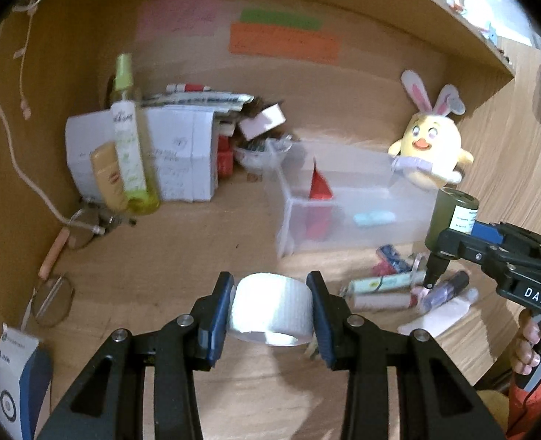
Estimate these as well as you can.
distance from the wooden desk at <168, 248> to the white tape roll at <271, 314> is roughly 20.1 cm
Of the wooden desk at <168, 248> and the white tape roll at <271, 314>, the one farther from the camera is the wooden desk.
As the crow flies, the spot at pixel <206, 142> to the bottle at <453, 219> is 27.1 cm.
Between the spot at pixel <304, 123> and the spot at pixel <329, 329>, the distance is 43.1 cm.
The spot at pixel <329, 329> lies at roughly 7.3 cm from the camera.
